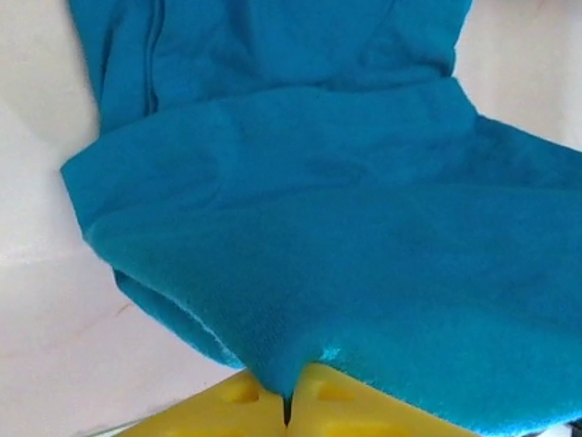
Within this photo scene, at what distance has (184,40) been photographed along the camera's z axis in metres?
0.224

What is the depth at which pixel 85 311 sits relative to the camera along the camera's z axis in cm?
25.2

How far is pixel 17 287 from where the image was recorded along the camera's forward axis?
23.1cm

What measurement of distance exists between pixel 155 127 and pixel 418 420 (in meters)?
0.178

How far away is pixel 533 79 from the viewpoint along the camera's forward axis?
0.376 meters

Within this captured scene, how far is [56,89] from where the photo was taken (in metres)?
0.213

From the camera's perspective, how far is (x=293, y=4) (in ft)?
0.812

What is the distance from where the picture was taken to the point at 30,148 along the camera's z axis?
0.215 metres

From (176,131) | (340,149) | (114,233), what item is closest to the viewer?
(114,233)

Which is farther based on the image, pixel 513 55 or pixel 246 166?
pixel 513 55

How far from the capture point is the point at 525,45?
0.359 m

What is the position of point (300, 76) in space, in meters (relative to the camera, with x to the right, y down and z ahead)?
(0.004, -0.067, 0.260)

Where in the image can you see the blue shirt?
(364, 205)

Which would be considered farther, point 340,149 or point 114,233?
point 340,149

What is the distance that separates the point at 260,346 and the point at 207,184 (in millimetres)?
142

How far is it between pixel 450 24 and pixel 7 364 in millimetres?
277

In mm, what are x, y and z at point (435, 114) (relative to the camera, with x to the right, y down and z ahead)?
(79, -57, 303)

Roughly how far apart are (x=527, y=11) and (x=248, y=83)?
21.3 cm
